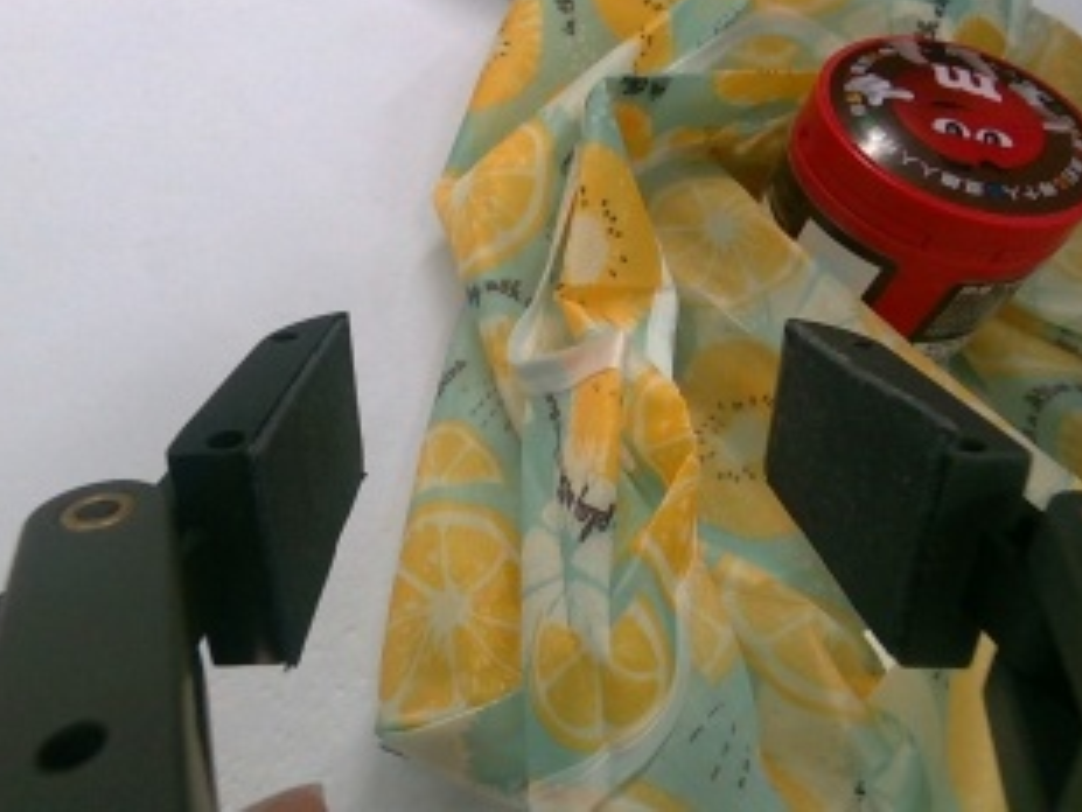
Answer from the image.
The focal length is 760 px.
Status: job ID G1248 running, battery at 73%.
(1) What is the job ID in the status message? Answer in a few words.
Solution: G1248
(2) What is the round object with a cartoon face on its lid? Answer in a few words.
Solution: A candy tub
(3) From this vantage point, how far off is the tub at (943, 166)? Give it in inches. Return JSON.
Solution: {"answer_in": 6.0}
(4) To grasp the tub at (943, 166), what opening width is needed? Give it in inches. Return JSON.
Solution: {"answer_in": 2.5}
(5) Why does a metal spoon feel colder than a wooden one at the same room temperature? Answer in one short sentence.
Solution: Metal conducts heat away from your hand faster than wood does.
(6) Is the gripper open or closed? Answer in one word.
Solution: Open
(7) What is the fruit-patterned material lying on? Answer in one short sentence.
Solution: The fruit-patterned material is lying on a white surface.
